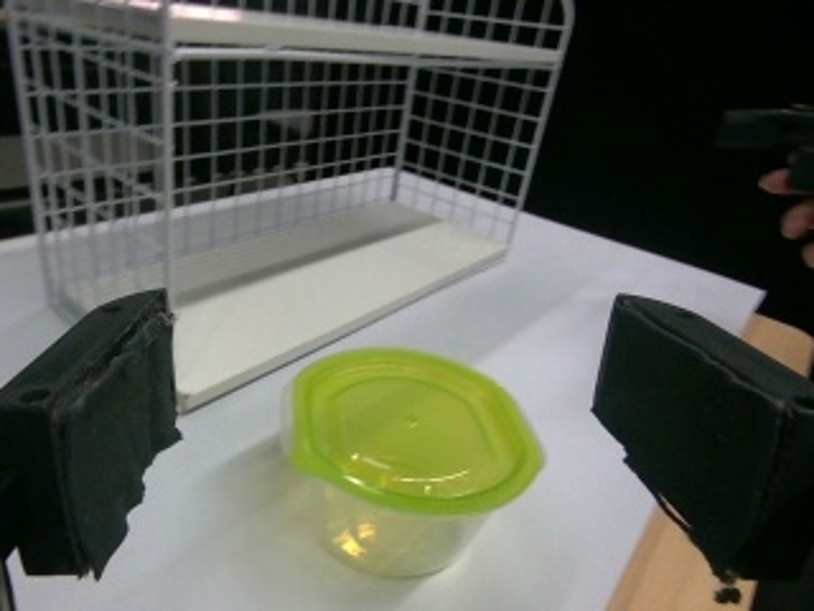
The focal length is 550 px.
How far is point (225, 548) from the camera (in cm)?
24.0
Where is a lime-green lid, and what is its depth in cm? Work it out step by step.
Position in the image: (413, 436)
Edges: (293, 431), (530, 431)
Size in the image = 530 − 293 = 237 px
Real size ≈ 10.1 cm
Distance = focal length × real size ÷ size in the image = 550 × 10.1 ÷ 237 = 23.4 cm
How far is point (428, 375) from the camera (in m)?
0.268
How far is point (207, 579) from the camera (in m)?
0.227
